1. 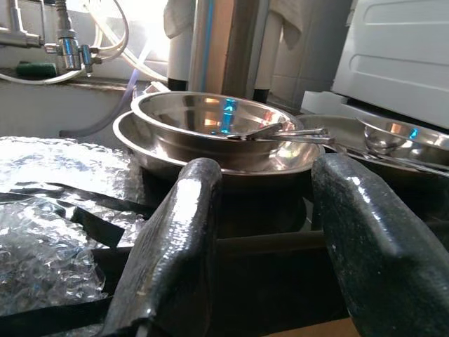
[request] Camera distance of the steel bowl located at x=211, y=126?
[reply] Estimated at 27.5 centimeters.
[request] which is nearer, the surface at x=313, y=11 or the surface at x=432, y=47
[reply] Pretty sure it's the surface at x=432, y=47.
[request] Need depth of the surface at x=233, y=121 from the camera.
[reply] 27.8 centimeters, roughly.
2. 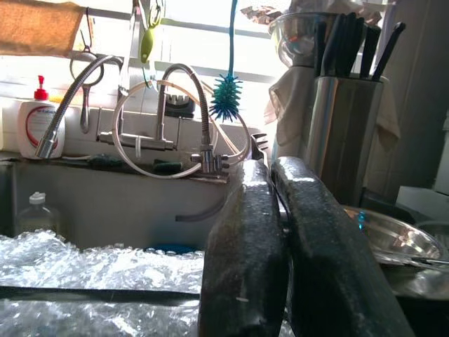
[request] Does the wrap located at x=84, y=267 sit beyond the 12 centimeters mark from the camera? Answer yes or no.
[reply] Yes
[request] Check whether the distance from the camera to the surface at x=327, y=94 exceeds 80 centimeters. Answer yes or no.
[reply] No
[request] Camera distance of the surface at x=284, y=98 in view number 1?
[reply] The surface at x=284, y=98 in view number 1 sits about 70.9 centimeters away.
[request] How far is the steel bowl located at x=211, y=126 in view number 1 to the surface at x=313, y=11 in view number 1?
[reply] I get 53.3 centimeters.
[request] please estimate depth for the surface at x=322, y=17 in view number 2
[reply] The camera is 49.7 centimeters from the surface at x=322, y=17 in view number 2.
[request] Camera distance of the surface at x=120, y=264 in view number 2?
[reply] I'd say 19.5 centimeters.
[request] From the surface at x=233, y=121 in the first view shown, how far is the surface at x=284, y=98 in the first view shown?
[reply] I get 47.0 centimeters.
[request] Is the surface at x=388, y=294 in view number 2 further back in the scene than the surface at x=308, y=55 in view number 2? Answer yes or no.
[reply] No
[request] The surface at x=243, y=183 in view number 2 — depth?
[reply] Maybe 7.2 centimeters.
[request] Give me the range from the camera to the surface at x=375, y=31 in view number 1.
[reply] Estimated at 48.2 centimeters.
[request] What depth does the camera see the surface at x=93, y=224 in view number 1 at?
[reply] Roughly 13.6 centimeters from the viewpoint.
